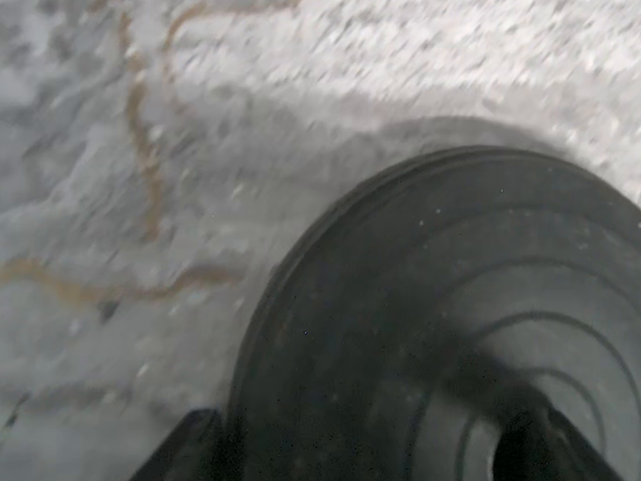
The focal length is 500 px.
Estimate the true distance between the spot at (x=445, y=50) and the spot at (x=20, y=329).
Approx. 92 mm.

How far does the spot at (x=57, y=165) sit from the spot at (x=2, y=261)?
Approx. 17 mm.

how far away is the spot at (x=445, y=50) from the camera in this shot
Approx. 98 mm.

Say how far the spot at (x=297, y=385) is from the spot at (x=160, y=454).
Approx. 24 mm.

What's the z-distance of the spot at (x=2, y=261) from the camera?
Approx. 93 mm.

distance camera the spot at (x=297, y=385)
Approx. 90 mm.

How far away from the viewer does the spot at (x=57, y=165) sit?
Approx. 92 mm.

